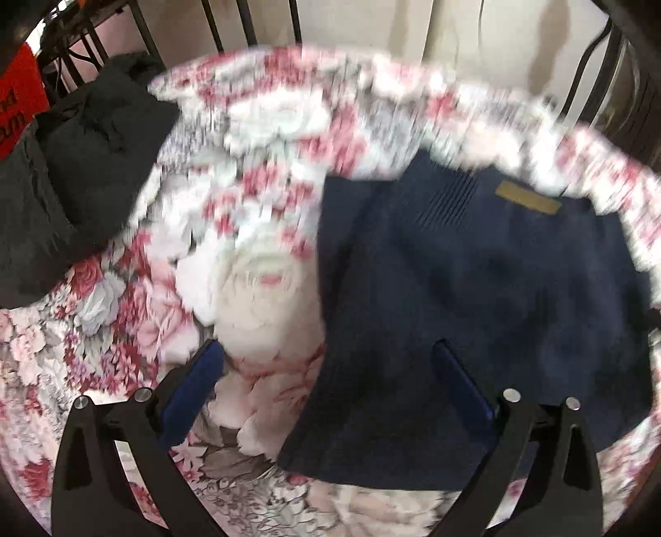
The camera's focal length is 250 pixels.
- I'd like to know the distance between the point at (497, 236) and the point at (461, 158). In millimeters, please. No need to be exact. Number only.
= 78
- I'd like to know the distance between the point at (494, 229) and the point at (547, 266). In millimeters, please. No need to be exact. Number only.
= 48
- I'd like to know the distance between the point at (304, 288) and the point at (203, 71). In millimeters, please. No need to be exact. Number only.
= 298
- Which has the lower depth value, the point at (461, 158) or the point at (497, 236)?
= point at (497, 236)
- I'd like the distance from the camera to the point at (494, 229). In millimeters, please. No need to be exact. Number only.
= 137
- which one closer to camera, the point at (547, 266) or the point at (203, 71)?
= point at (547, 266)
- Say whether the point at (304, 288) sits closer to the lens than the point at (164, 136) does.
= yes
